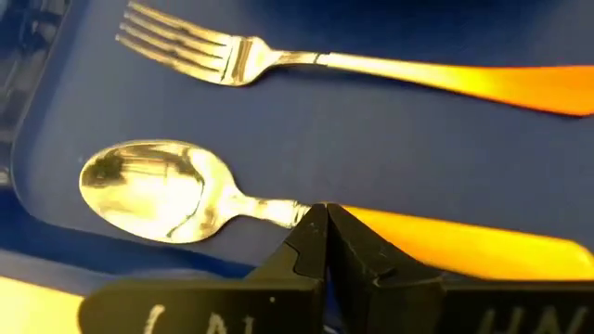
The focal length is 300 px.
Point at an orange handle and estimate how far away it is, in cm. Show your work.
Pixel: (475, 250)
Edge pixels: (463, 273), (470, 226)
Apparent size = √((470 − 463)² + (273 − 226)²) = 48 px
Actual size ≈ 1.7 cm
Distance from the camera = focal length × actual size ÷ apparent size = 300 × 1.7 ÷ 48 = 10.6 cm
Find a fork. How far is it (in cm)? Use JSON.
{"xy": [225, 59], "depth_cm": 14.4}
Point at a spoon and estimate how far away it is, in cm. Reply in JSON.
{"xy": [160, 189], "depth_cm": 12.9}
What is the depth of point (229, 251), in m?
0.12
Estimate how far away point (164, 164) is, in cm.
13.0
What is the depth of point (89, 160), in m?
0.14
